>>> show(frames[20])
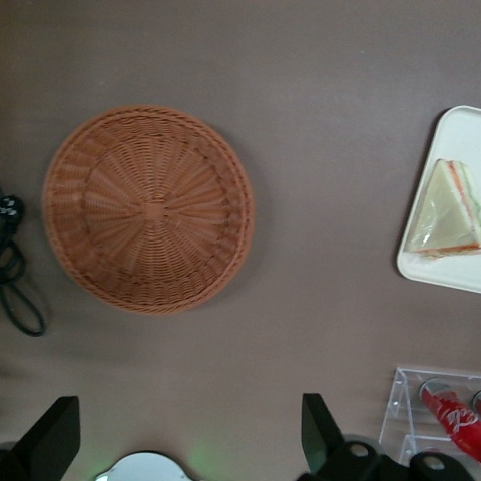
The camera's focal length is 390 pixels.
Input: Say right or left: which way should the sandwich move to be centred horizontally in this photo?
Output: Left
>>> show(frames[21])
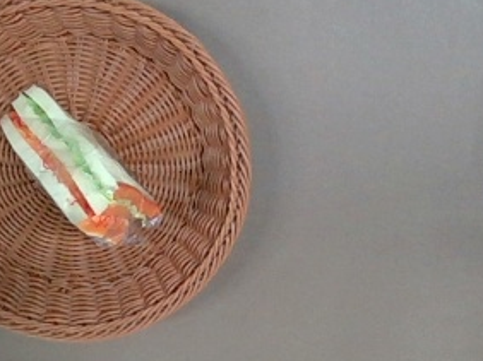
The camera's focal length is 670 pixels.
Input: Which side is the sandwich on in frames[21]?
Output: Left
